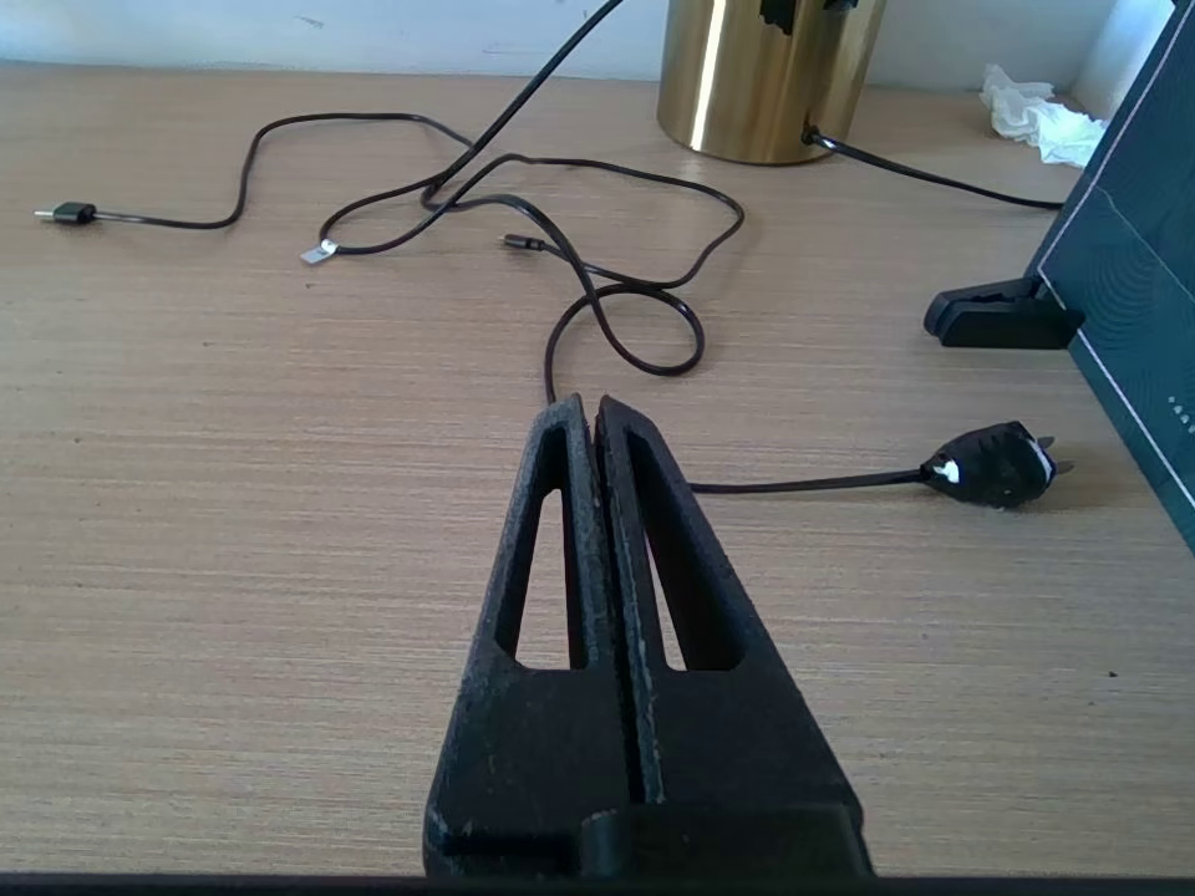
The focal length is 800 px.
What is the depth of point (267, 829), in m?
0.226
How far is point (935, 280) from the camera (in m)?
0.408
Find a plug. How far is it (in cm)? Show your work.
Location: (993, 468)
Opposite edges: (977, 431), (1012, 507)
Size in pixels = √((1012 − 977)² + (507 − 431)²) = 84 px
Actual size ≈ 3.2 cm
Depth = focal length × actual size ÷ size in pixels = 800 × 3.2 ÷ 84 = 30.5 cm
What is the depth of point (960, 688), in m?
0.260
